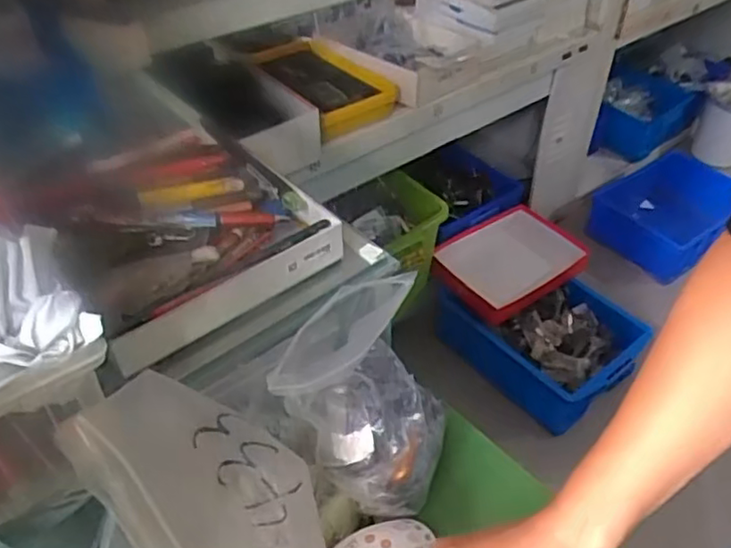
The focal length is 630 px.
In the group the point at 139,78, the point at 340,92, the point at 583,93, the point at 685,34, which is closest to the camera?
the point at 139,78

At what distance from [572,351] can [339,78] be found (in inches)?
31.39

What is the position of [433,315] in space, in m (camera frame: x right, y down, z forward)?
(0.148, 0.090, 1.365)

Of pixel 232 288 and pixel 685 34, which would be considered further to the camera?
pixel 685 34

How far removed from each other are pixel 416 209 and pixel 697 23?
1462mm

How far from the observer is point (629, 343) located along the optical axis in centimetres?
140.4

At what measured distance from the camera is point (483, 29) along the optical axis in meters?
1.35

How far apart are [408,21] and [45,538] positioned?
123.6 cm

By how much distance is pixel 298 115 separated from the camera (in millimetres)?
1047

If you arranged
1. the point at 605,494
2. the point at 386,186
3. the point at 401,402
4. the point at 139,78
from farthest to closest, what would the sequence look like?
the point at 386,186 → the point at 139,78 → the point at 401,402 → the point at 605,494

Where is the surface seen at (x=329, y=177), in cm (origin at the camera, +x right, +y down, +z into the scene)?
(-6.6, -18.1, 118.8)

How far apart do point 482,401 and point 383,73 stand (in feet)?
2.27

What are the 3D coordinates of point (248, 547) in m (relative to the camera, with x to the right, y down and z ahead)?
(-0.063, 0.149, 0.348)

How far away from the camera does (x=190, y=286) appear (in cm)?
41.6

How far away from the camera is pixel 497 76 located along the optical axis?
1336 mm

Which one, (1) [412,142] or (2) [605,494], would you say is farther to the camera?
(1) [412,142]

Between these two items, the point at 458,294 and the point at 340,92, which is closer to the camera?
the point at 340,92

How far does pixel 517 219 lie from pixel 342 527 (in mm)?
1288

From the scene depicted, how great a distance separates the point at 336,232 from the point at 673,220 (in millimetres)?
1836

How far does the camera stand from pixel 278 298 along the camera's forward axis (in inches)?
17.38

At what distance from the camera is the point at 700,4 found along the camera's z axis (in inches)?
72.25

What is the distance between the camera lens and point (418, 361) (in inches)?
52.21

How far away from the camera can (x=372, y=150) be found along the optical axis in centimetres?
119.7
